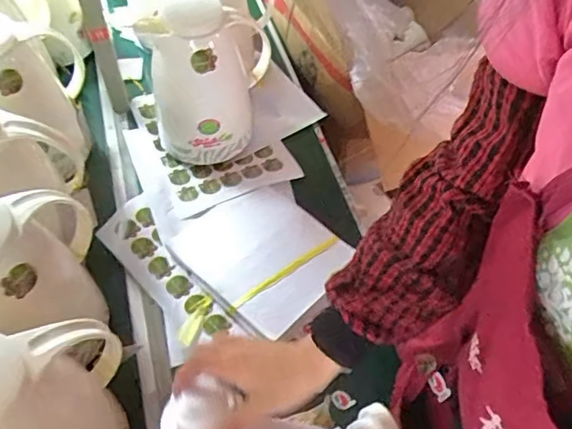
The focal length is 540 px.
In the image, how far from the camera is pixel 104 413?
61.3cm

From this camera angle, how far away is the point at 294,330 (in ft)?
2.38

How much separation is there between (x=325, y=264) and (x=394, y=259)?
31.9 cm

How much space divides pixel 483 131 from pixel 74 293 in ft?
1.66

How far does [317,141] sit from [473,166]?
600mm

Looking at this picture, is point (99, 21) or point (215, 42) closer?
point (215, 42)

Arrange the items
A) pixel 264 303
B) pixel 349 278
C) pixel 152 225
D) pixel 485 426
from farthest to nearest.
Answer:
pixel 152 225 → pixel 264 303 → pixel 349 278 → pixel 485 426

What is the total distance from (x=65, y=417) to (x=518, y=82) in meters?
0.49

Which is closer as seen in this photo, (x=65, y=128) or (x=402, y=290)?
(x=402, y=290)

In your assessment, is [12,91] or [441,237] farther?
[12,91]

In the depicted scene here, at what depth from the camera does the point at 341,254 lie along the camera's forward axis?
79.7cm

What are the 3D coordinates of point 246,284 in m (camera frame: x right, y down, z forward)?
(-0.056, 0.100, 0.766)

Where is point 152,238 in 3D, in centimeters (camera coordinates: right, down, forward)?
(-20.5, 3.8, 83.1)

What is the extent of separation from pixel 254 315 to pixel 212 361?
0.780 feet

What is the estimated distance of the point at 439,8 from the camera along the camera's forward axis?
4.658 ft

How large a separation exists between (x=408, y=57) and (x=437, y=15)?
61.9 cm

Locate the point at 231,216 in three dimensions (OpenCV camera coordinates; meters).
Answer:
(-0.086, 0.003, 0.845)

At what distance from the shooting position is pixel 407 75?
92.4cm

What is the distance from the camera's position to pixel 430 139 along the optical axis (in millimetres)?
1018

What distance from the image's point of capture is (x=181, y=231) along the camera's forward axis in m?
0.84

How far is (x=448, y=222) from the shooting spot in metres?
0.44

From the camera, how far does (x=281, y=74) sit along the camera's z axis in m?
1.02

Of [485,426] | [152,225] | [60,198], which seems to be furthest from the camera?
[152,225]
